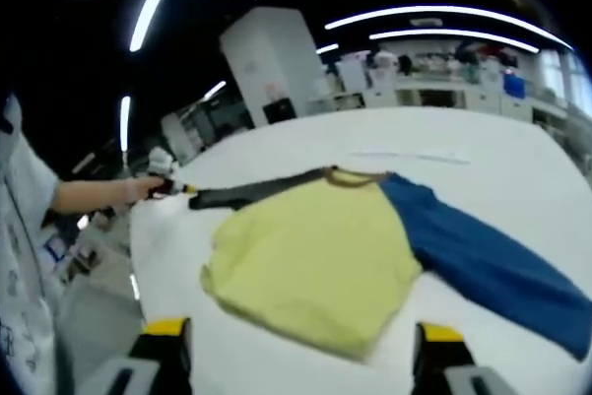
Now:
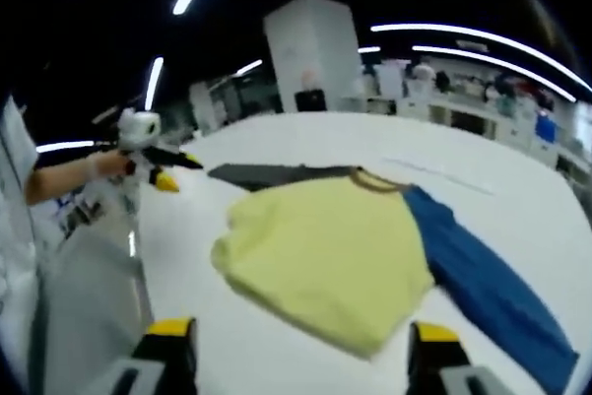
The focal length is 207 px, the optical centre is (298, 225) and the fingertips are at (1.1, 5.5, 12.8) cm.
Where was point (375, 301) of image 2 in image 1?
[362, 300]
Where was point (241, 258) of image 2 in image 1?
[228, 279]
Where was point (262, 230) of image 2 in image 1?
[244, 249]
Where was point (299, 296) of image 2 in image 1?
[284, 307]
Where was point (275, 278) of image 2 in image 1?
[261, 294]
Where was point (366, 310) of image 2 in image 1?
[353, 311]
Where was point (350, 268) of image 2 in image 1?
[332, 271]
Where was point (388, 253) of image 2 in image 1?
[370, 248]
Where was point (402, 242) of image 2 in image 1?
[383, 234]
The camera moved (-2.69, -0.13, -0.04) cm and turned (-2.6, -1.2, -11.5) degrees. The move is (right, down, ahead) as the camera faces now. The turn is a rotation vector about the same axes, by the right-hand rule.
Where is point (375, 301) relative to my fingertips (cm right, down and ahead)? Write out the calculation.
Match in image 1: (362, 300)
Lens distortion: too large to triangulate
Depth ≈ 19.1 cm
Right of the camera ≈ 7.9 cm
Down from the camera ≈ 7.8 cm
From the fingertips = (right, down, depth) - fingertips = (7.9, 7.8, 19.1) - (1.1, 5.5, 12.8) = (6.8, 2.3, 6.3) cm
Between the fingers? no
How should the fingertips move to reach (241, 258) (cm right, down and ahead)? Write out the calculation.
Match in image 1: (228, 279)
Lens distortion: too large to triangulate
Depth ≈ 25.4 cm
Right of the camera ≈ -7.2 cm
Down from the camera ≈ 4.2 cm
From the fingertips = (right, down, depth) - fingertips = (-7.2, 4.2, 25.4) - (1.1, 5.5, 12.8) = (-8.3, -1.3, 12.6) cm
Between the fingers? no
